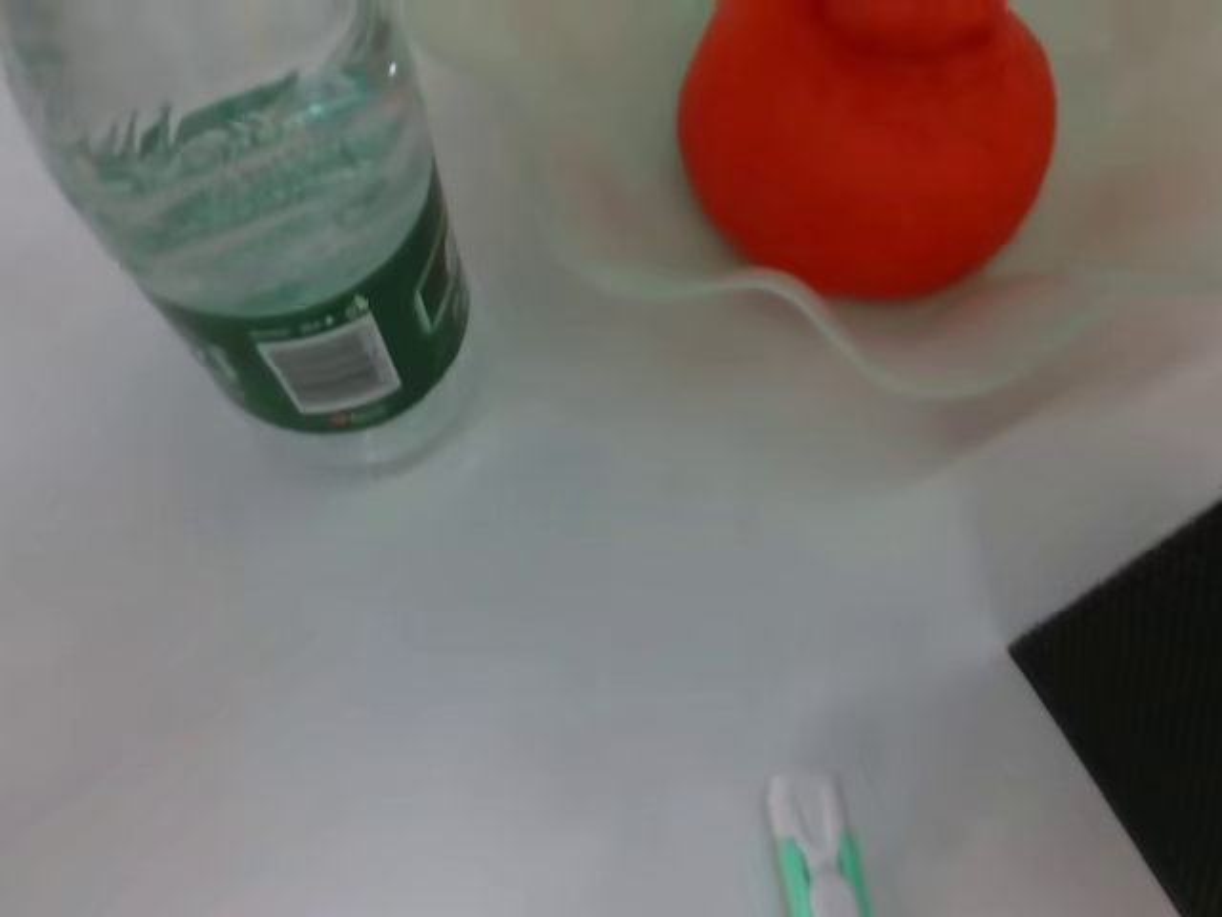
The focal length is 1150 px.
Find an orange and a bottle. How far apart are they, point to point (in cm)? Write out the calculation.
Orange: at (867, 144), depth ≈ 25.0 cm
Bottle: at (306, 249), depth ≈ 19.0 cm
Difference across the image ≈ 11.0 cm
Depth difference = 25.0 - 19.0 = 6.0 cm
Total distance = sqrt(difference across the image^2 + depth difference^2) = sqrt(11.0^2 + 6.0^2) = 12.5 cm
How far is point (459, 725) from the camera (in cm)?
25.0
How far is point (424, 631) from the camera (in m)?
0.258
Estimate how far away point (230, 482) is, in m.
0.270
